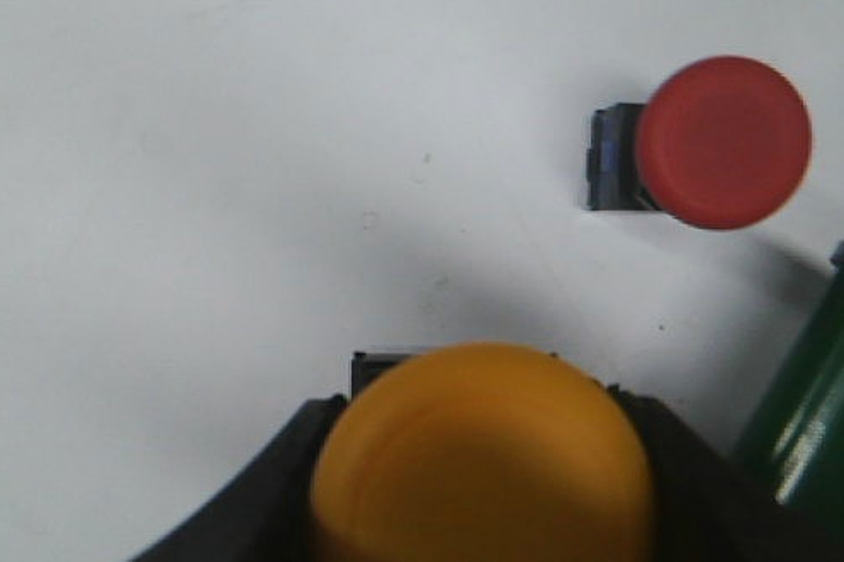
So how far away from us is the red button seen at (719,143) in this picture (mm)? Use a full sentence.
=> From the viewpoint of this photo, the red button seen at (719,143) is 180 millimeters away.
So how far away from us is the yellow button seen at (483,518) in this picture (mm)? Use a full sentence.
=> From the viewpoint of this photo, the yellow button seen at (483,518) is 94 millimeters away.
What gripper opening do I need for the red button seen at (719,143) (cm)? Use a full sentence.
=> The real width of the red button seen at (719,143) is roughly 3.6 centimeters.
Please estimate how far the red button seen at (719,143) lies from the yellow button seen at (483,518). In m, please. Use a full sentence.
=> The Euclidean distance from the red button seen at (719,143) to the yellow button seen at (483,518) measures 0.114 meters.
